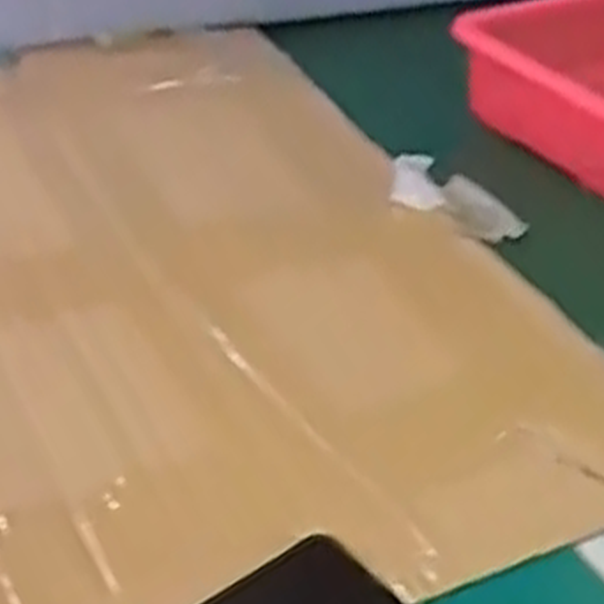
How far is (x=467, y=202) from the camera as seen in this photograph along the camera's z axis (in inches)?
24.56

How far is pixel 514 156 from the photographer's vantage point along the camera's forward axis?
2.356ft

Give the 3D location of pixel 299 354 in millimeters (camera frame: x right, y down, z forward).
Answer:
(-1, 22, 502)

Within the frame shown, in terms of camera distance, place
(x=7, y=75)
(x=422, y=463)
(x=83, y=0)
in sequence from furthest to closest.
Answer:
1. (x=83, y=0)
2. (x=7, y=75)
3. (x=422, y=463)

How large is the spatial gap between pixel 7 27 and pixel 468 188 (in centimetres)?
34.1

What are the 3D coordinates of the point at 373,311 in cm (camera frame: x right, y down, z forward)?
(3.1, 0.4, 51.1)

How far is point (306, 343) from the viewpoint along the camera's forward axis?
0.504 m

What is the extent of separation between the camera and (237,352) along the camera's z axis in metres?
0.516

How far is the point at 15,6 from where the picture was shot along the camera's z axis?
0.760m

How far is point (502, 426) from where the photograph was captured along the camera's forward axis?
1.562ft

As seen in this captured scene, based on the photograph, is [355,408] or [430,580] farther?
[355,408]

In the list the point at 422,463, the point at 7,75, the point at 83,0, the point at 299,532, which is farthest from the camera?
the point at 83,0

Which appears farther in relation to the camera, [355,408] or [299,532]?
[355,408]

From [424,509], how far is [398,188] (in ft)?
0.779

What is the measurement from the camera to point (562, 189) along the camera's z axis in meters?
0.697

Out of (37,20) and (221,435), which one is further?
(37,20)

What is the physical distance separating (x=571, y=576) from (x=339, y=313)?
15.1cm

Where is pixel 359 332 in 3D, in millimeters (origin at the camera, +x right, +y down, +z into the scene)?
(25, 13, 502)

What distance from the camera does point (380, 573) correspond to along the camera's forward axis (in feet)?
1.340

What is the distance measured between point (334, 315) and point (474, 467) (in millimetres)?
95

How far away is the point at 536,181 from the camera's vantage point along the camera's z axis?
70.7 centimetres

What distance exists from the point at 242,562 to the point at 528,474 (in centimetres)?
12.4
